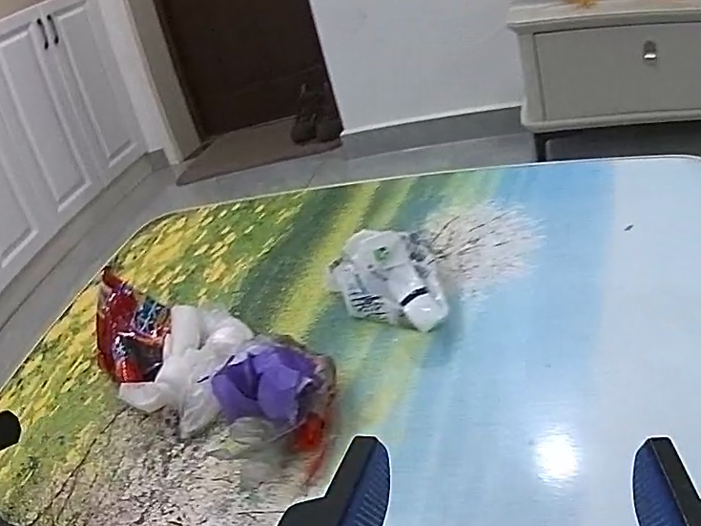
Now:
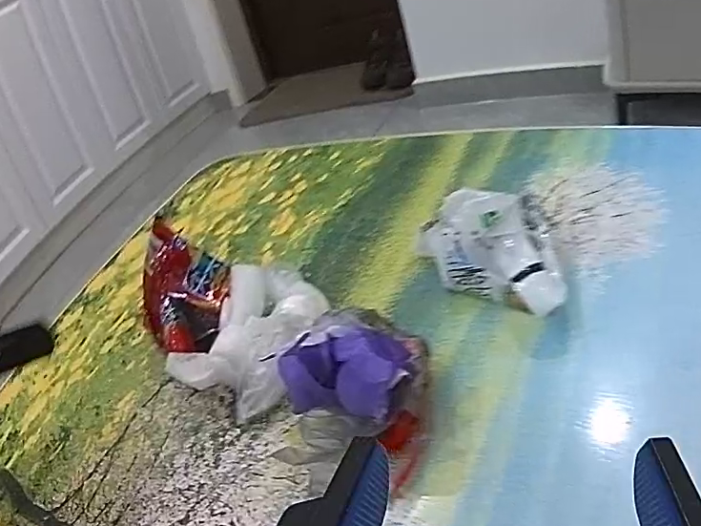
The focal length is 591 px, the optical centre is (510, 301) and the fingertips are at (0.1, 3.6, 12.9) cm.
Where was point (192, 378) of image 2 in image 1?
[141, 402]
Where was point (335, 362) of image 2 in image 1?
[255, 375]
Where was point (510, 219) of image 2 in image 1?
[398, 252]
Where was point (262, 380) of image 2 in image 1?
[200, 399]
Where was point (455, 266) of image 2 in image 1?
[356, 296]
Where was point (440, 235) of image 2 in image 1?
[344, 271]
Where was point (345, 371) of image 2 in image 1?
[263, 382]
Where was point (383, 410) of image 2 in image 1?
[295, 412]
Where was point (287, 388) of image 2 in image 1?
[220, 404]
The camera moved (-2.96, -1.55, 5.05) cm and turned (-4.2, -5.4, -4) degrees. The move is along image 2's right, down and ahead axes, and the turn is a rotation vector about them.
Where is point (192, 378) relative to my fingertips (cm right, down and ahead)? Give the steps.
In image 1: (141, 402)
Lens distortion: too large to triangulate
Estimated depth ≈ 26.1 cm
Right of the camera ≈ -15.8 cm
Down from the camera ≈ 3.8 cm
Offset = (right, down, depth) − fingertips = (-15.8, 3.8, 26.1) − (0.1, 3.6, 12.9) = (-15.9, 0.2, 13.2) cm
Between the fingers? no
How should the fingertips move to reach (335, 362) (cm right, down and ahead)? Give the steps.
In image 1: (255, 375)
Lens distortion: too large to triangulate
Estimated depth ≈ 22.8 cm
Right of the camera ≈ -7.0 cm
Down from the camera ≈ 2.4 cm
Offset = (right, down, depth) − fingertips = (-7.0, 2.4, 22.8) − (0.1, 3.6, 12.9) = (-7.1, -1.2, 9.9) cm
Between the fingers? no
